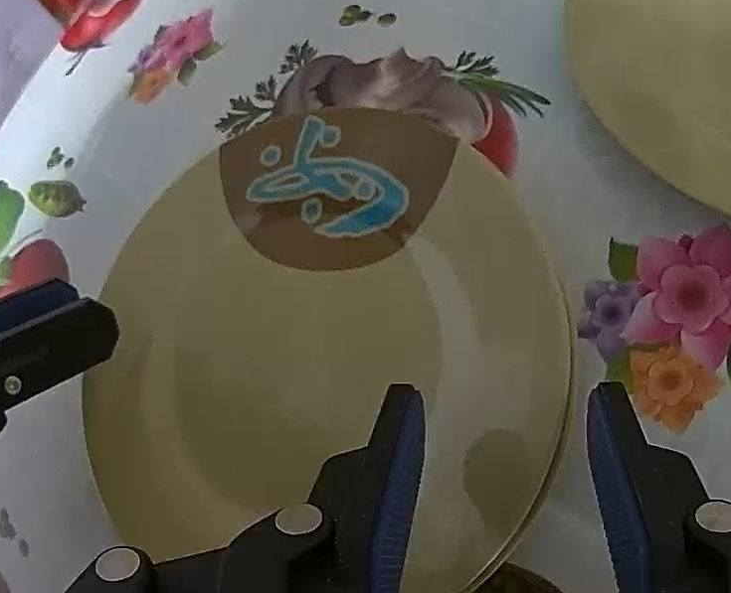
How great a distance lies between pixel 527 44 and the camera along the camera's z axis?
18.9 centimetres

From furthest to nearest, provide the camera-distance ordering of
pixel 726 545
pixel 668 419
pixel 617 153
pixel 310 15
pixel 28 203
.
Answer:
pixel 28 203 → pixel 310 15 → pixel 617 153 → pixel 668 419 → pixel 726 545

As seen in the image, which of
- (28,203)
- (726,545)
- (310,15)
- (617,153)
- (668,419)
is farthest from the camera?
(28,203)

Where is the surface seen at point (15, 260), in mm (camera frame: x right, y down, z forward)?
(-171, -13, 261)

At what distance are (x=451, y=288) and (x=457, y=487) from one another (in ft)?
0.144

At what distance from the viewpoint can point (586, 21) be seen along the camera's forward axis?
16.4 centimetres

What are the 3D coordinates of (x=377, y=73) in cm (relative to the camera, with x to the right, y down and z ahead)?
(0.2, -7.9, 20.9)

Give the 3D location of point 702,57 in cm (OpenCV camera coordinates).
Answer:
(10.1, -7.3, 15.5)

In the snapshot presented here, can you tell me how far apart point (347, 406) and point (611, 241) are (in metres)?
0.083

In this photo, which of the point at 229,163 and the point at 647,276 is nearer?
the point at 647,276

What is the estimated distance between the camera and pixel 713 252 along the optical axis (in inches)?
5.64

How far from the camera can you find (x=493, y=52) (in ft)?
0.632

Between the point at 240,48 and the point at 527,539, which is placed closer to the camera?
the point at 527,539

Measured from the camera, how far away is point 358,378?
14.4cm

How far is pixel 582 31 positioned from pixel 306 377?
12.7 cm

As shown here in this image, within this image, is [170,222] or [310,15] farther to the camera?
[310,15]

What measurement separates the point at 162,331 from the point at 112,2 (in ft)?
0.806

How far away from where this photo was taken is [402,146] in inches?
5.88

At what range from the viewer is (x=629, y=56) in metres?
0.158

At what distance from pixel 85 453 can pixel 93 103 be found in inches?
6.69

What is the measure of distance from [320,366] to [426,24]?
0.135 m

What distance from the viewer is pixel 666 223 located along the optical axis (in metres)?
0.151

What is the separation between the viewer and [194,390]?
16.0 cm
